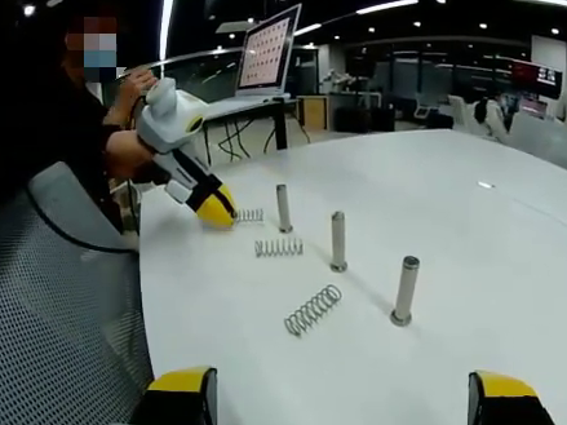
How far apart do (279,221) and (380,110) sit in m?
5.080

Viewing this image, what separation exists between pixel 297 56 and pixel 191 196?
6077 mm

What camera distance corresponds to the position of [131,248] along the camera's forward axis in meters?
0.341

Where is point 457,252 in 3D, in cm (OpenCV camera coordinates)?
(18.9, 3.9, 25.4)

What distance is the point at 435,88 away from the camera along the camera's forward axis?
161.59 inches

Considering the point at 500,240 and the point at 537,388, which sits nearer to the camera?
the point at 537,388

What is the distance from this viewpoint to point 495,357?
13.3 centimetres

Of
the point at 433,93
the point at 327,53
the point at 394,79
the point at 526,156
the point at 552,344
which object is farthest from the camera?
the point at 327,53

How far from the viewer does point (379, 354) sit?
0.538ft

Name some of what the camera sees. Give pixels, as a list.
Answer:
- mesh chair [31, 354]

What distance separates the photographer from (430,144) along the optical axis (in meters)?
0.746

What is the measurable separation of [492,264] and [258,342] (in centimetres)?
25.0

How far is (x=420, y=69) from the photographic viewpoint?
4277mm

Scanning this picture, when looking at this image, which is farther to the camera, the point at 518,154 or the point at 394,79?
the point at 394,79

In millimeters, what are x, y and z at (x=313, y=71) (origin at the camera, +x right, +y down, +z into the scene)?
(492, -3034, 5307)

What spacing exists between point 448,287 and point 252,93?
72.5 centimetres

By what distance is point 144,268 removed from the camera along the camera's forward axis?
0.308 meters

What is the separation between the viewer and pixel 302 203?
40.8cm
